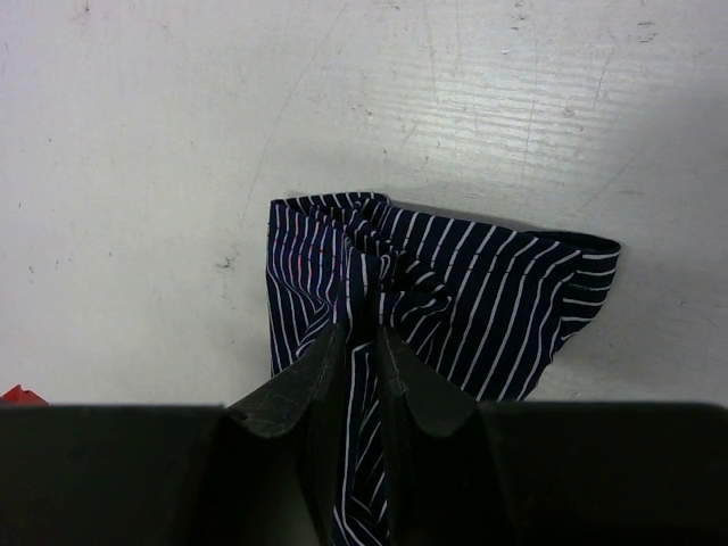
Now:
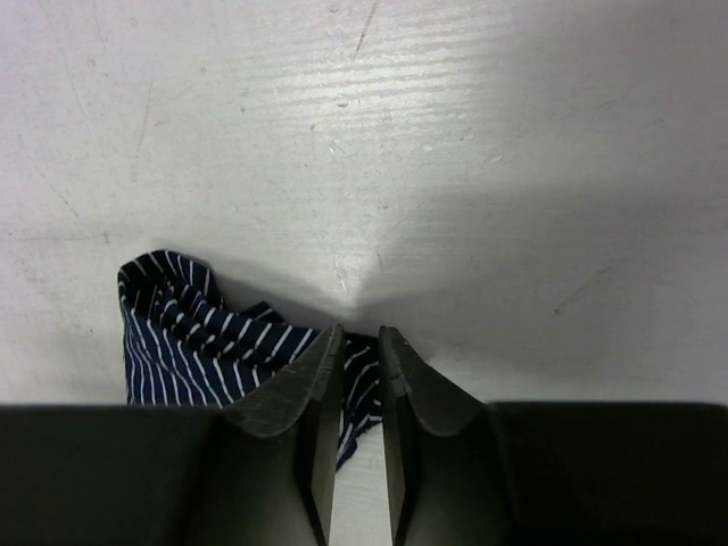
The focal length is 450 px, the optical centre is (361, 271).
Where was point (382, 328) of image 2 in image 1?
moved
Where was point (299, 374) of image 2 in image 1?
on the gripper
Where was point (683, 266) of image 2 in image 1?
out of view
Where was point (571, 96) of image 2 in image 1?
out of view
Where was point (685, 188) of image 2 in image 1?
out of view
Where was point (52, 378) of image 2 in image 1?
hidden
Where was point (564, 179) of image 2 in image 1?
out of view
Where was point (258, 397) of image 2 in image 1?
on the gripper
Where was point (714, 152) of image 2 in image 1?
out of view
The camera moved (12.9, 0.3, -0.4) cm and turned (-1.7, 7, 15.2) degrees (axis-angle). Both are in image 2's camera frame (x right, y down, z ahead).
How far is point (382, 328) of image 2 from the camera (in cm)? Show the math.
Same point in image 1: it moved, so can't triangulate
Depth by eye ~ 14.3 cm
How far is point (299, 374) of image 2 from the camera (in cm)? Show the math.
Same point in image 1: it moves with the camera, so can't triangulate
Depth by eye ~ 9.7 cm
